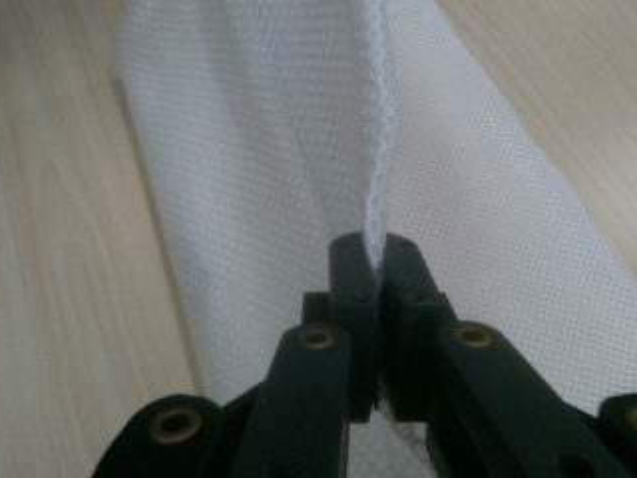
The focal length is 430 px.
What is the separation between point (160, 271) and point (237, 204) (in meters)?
0.06

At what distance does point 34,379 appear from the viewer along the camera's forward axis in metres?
0.18

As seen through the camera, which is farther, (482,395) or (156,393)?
(156,393)

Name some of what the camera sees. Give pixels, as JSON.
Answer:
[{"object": "white mesh cloth", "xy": [307, 170]}]

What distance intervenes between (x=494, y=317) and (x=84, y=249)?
0.20 m

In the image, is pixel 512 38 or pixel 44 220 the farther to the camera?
pixel 512 38

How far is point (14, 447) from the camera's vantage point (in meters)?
0.17

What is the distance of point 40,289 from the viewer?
7.66 inches

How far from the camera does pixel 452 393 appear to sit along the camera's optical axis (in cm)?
6.1

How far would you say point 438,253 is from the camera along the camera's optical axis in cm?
22.2

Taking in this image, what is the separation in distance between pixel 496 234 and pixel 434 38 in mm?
128

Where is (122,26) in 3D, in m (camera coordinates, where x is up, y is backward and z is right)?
(0.101, -0.208, -0.094)

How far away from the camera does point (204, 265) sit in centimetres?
17.9

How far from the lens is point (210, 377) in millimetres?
178

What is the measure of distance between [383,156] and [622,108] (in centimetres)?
25.0

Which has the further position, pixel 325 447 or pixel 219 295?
pixel 219 295

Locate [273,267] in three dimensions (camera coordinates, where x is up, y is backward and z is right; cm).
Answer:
(-1.0, -15.7, -1.6)

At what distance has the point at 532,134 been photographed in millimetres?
256
